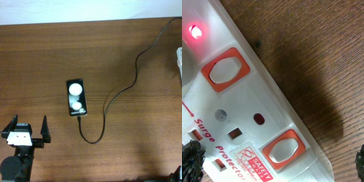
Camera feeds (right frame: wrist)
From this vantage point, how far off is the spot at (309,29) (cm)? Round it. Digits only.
10
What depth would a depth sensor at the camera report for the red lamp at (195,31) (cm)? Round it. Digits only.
9
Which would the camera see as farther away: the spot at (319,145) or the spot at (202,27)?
spot at (319,145)
